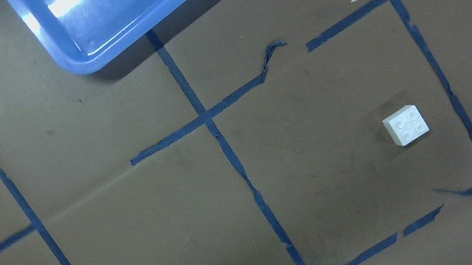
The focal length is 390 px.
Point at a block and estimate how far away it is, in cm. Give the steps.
Location: (406, 124)
Edge pixels: (397, 111), (414, 140)
Span in pixels = sqrt((414 - 397)**2 + (140 - 111)**2) = 34 px
Real span ~ 3.6 cm
Distance = focal length * real span / span in pixels = 390 * 3.6 / 34 = 41.3 cm
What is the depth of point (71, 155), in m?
0.455
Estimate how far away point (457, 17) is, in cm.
41.2
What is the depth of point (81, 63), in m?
0.411
